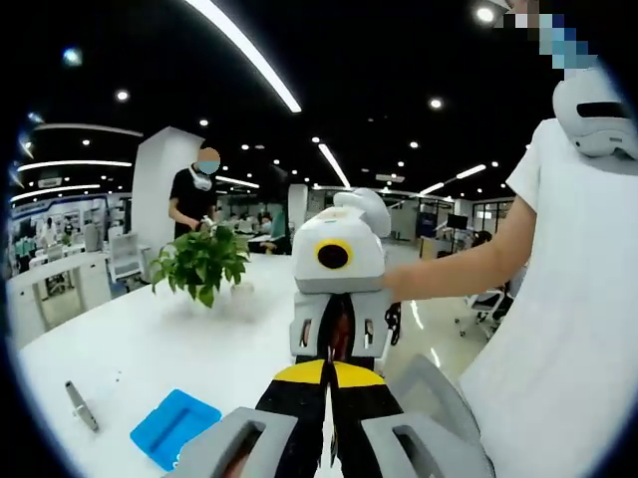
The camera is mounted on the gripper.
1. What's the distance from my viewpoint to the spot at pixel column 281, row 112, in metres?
It's roughly 2.507 metres from the lens.
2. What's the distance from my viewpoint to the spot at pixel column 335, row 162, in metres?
It's roughly 4.550 metres from the lens.
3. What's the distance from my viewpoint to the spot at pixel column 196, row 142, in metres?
It's roughly 2.539 metres from the lens.
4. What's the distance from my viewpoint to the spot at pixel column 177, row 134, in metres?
It's roughly 2.123 metres from the lens.
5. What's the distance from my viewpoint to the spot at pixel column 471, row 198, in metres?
It's roughly 5.115 metres from the lens.
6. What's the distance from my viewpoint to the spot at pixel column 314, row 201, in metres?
It's roughly 5.367 metres from the lens.
